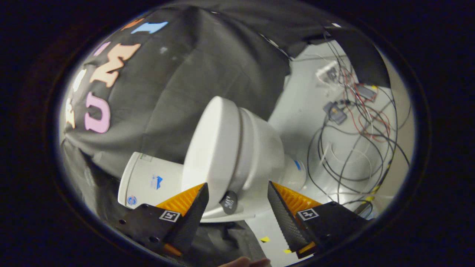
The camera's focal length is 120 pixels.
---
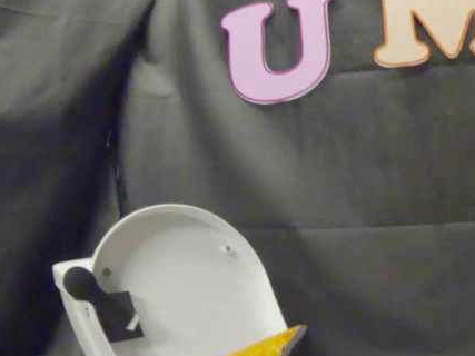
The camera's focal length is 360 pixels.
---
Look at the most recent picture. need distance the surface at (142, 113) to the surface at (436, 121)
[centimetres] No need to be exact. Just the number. 77
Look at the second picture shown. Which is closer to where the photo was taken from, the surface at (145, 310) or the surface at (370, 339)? surface at (145, 310)
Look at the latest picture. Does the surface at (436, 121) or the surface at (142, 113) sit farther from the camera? surface at (142, 113)
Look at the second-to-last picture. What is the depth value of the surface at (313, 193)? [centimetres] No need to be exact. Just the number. 37
